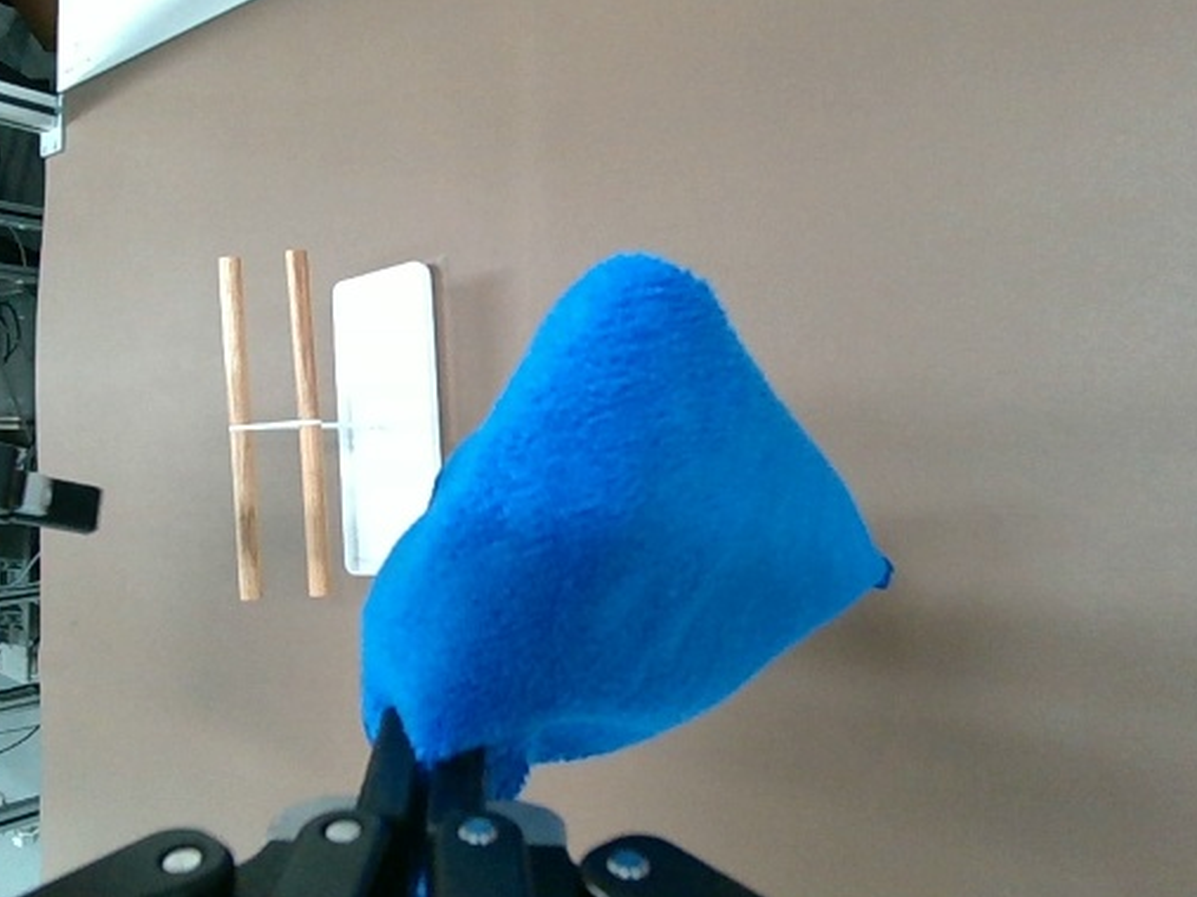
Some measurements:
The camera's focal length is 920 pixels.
How wide should I open the fingers to get around the towel at (643,529)? Roughly is fine. Tell me briefly. -> I'd say 8 centimetres.
